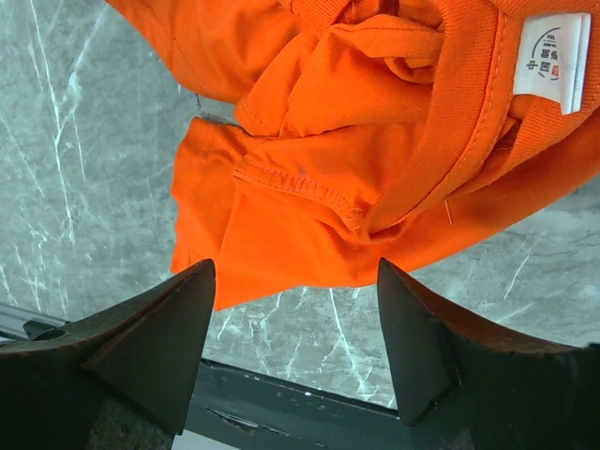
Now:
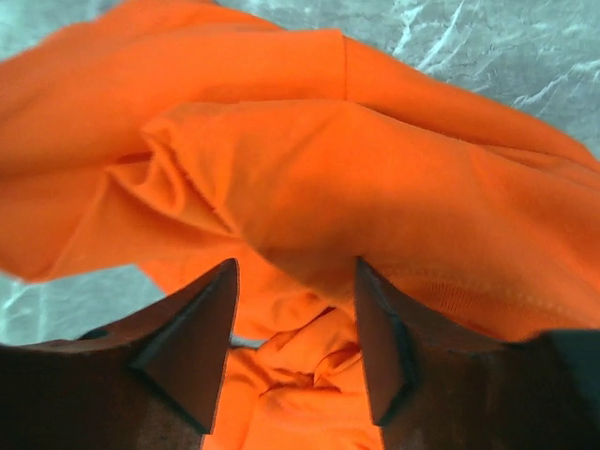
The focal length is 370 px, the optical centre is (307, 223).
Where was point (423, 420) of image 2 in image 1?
on the gripper
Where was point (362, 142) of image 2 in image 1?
out of view
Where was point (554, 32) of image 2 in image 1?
out of view
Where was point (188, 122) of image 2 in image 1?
out of view
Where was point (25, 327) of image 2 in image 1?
[72, 161]
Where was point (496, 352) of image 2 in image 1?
on the gripper
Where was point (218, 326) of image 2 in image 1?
on the gripper
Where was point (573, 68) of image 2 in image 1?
out of view
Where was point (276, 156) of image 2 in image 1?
out of view
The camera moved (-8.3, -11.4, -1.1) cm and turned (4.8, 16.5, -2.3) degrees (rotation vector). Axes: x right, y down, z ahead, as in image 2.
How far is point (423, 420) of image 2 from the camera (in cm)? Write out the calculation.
In image 1: it moves with the camera, so can't triangulate
Estimated depth ~ 6.3 cm
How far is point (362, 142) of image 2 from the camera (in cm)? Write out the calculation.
In image 1: out of view, so can't triangulate
Estimated depth ~ 12.7 cm
